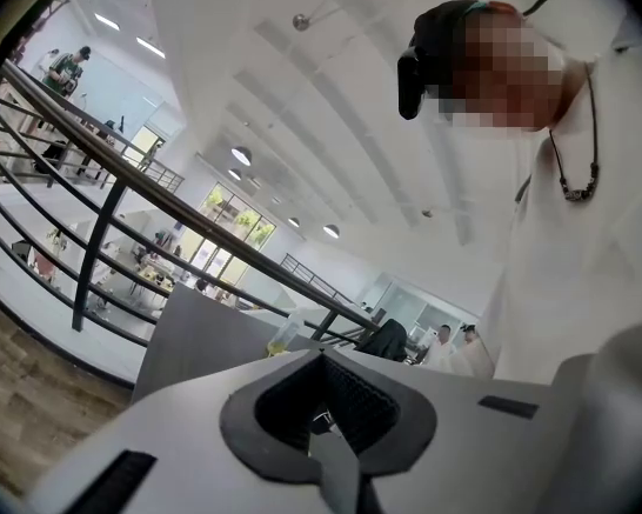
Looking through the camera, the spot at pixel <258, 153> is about 524 cm away.
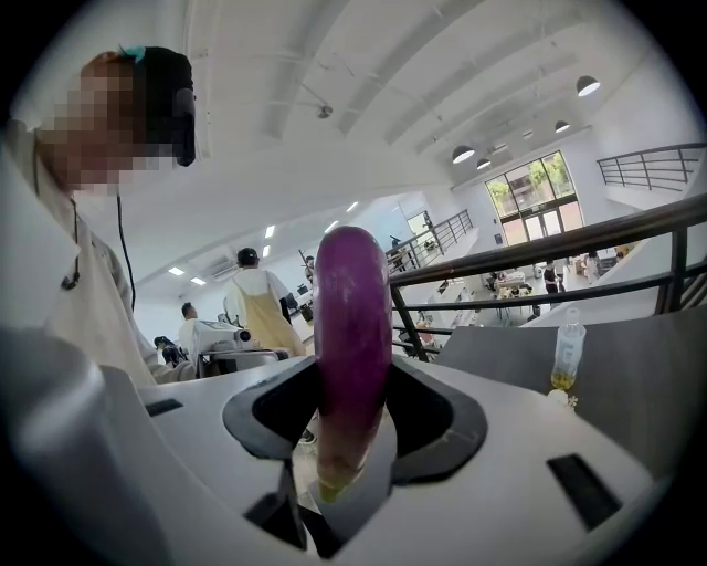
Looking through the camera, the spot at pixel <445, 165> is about 509 cm away.
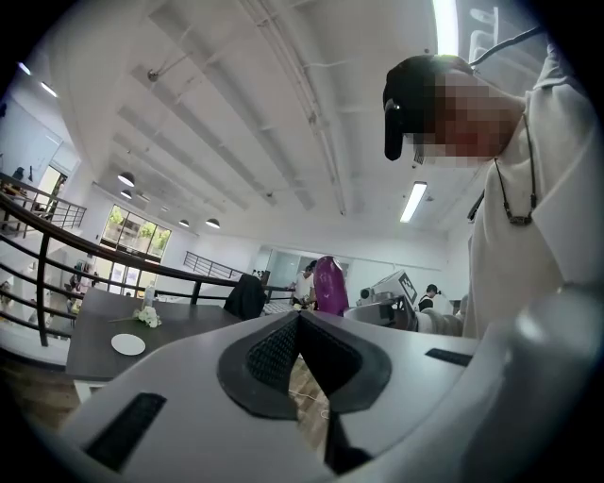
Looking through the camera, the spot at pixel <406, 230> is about 323 cm away.
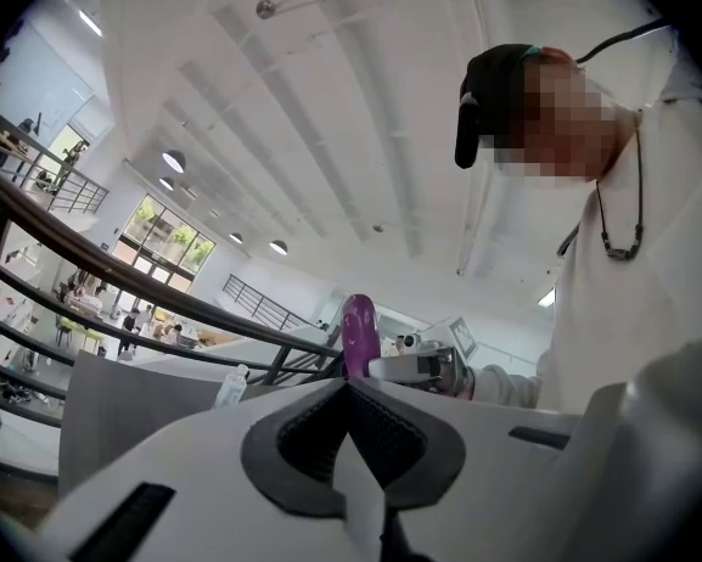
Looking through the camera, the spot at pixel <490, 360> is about 287 cm away.
